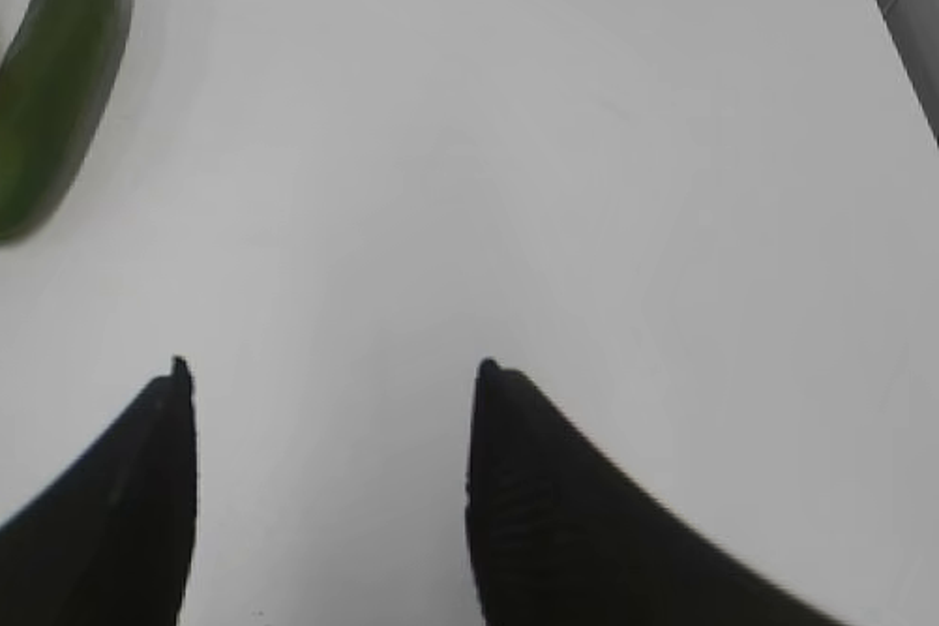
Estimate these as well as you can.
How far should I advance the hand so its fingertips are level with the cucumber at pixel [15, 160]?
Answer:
26.1 centimetres
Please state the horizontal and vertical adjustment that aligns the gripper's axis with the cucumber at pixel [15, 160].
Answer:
12.5 centimetres left and 5.2 centimetres down
